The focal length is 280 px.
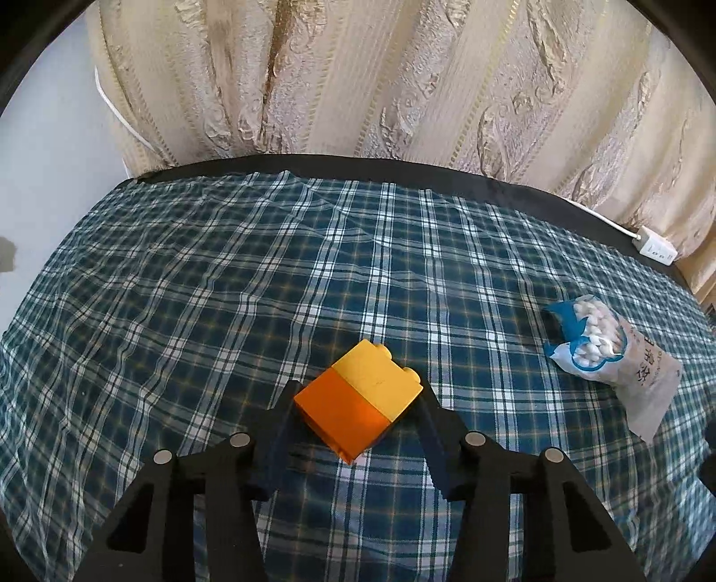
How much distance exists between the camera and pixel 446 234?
8.68 inches

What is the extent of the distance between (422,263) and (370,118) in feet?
0.660

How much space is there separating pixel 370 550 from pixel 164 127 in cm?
45.6

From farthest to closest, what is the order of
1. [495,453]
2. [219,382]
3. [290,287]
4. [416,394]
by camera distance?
[290,287] → [219,382] → [416,394] → [495,453]

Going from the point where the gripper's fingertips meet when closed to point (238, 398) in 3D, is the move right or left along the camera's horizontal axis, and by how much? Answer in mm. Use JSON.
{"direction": "left", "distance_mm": 61}

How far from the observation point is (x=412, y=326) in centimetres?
15.9

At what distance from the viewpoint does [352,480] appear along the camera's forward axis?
0.346ft

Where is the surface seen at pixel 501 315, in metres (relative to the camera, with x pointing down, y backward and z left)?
(0.001, -0.169, -0.095)

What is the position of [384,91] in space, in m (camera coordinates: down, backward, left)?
(-0.240, -0.225, -0.026)

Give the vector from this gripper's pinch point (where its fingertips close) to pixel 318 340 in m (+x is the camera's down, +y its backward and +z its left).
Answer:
(-0.021, -0.019, 0.022)

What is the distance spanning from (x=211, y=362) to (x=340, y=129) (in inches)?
11.44

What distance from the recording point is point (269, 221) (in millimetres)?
214

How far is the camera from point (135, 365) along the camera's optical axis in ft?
0.410

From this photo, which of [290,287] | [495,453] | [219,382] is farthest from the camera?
[290,287]

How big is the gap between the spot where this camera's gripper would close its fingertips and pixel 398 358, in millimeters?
28

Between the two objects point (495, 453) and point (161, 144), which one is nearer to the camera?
point (495, 453)

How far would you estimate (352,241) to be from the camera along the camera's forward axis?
0.660ft

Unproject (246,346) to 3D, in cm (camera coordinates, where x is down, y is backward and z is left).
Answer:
(1.8, -14.3, 6.3)

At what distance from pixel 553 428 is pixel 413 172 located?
0.294m

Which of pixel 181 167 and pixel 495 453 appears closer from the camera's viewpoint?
pixel 495 453

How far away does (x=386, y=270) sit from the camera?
7.32 inches

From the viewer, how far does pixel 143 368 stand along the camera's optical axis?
0.125 m

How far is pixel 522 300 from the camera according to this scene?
0.180m

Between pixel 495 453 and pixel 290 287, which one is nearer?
pixel 495 453

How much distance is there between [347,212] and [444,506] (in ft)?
0.730

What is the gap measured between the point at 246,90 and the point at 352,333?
297mm

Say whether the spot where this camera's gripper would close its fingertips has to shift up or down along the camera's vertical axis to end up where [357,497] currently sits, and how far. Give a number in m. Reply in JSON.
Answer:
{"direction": "down", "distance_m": 0.044}
